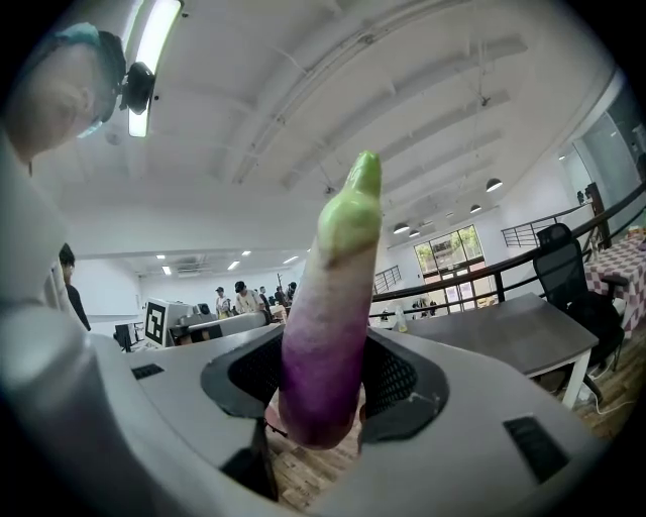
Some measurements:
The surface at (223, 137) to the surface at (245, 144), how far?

1.1 feet

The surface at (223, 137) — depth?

5.0 feet

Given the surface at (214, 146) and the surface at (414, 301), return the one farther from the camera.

the surface at (414, 301)

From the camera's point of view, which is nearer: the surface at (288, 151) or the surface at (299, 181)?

the surface at (288, 151)

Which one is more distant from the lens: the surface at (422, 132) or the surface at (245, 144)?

the surface at (422, 132)

